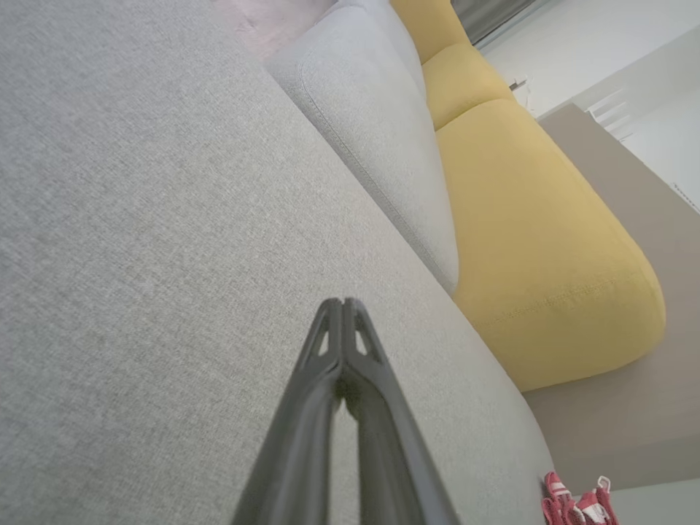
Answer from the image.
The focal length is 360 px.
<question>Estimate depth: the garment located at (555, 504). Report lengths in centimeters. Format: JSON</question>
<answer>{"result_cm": 45.7}</answer>
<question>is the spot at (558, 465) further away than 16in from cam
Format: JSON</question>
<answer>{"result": true}</answer>
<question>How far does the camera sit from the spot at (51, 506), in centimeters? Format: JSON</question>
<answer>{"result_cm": 10.4}</answer>
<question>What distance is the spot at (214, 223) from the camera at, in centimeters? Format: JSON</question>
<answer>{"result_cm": 20.0}</answer>
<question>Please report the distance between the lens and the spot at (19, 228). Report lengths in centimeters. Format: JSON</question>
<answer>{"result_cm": 12.4}</answer>
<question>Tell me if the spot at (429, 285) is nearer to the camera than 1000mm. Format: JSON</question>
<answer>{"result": true}</answer>
